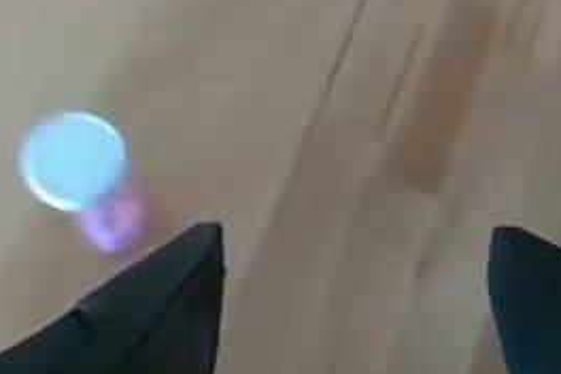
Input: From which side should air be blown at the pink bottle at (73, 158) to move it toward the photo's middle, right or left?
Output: left
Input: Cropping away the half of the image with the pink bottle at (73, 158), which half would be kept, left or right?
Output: right
